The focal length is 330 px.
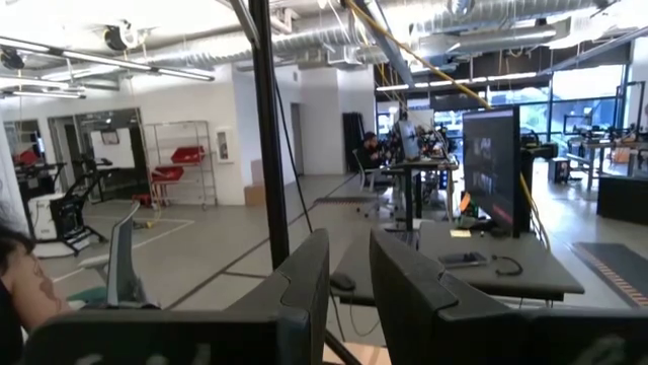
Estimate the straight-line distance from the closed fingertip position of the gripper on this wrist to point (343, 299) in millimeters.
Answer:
1105

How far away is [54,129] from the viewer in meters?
5.630

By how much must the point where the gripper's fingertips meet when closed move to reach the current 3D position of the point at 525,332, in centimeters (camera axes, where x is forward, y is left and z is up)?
(-6.9, -1.5, 0.0)

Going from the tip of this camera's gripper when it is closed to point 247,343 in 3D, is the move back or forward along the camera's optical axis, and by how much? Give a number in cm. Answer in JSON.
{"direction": "back", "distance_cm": 7.4}

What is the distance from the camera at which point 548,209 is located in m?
5.097

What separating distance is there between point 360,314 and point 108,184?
18.766 ft

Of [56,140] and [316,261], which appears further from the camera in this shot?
[56,140]

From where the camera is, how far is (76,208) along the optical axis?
14.687 feet

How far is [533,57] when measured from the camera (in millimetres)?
5529

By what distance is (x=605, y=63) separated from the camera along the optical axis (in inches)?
208.69

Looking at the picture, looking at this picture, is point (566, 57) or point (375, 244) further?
point (566, 57)

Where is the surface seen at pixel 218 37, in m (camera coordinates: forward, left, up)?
(4.770, 1.504, 2.166)

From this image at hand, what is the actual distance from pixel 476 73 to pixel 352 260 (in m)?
5.579

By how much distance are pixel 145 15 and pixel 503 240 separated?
4580 mm

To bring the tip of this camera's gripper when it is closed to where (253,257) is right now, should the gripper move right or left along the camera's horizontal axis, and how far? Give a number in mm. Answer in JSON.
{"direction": "left", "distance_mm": 816}

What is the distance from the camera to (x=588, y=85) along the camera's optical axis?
17.710 feet

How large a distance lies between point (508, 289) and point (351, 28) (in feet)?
14.272

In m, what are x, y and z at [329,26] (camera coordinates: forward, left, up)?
(4.564, -0.116, 2.211)

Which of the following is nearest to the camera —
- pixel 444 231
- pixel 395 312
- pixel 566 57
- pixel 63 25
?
pixel 395 312

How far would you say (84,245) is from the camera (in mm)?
4367

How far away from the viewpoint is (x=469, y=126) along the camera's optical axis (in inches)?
54.08

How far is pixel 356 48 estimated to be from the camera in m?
5.474

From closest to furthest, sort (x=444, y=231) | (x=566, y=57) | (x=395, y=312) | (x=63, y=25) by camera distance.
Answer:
(x=395, y=312)
(x=444, y=231)
(x=63, y=25)
(x=566, y=57)

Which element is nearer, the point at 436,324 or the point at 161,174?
the point at 436,324

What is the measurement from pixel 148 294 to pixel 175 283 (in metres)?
1.691

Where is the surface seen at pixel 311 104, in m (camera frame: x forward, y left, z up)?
(6.470, 0.196, 1.586)

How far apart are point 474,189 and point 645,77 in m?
5.992
